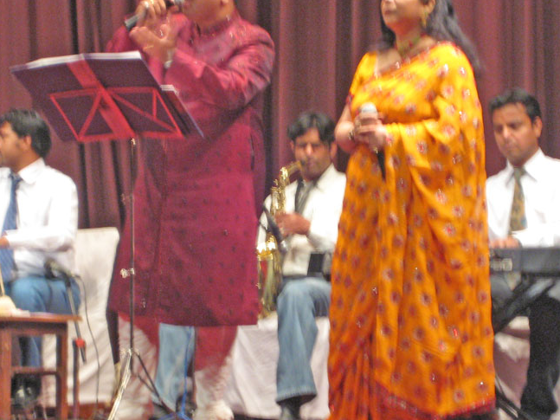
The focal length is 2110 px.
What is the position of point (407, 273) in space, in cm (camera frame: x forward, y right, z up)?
(596, 36, -18)

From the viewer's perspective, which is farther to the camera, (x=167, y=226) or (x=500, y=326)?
(x=500, y=326)

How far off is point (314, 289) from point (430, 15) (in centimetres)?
277

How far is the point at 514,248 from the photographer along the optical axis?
7.32 metres

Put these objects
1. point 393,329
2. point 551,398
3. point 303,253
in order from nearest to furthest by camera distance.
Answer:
point 393,329, point 551,398, point 303,253

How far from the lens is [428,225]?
5.97 meters

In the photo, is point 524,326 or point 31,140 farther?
point 31,140

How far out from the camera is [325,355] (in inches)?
358

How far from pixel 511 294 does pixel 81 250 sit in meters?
3.51

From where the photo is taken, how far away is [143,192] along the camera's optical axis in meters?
6.76

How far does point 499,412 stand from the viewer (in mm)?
8437

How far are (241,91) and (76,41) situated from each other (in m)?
5.69

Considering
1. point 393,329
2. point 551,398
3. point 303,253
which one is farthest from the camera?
point 303,253

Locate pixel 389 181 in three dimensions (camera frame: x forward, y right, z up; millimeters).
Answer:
(6022, 313, 81)

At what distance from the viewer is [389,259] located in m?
5.94

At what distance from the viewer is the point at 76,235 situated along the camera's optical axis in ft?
35.0

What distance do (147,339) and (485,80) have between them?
371cm

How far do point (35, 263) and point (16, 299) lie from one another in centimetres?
29

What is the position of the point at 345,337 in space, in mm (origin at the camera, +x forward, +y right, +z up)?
(6105, 190, -368)

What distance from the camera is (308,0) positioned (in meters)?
10.8

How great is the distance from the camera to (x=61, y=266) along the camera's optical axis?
10093mm

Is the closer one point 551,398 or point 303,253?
point 551,398

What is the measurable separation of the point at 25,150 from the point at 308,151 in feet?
5.36
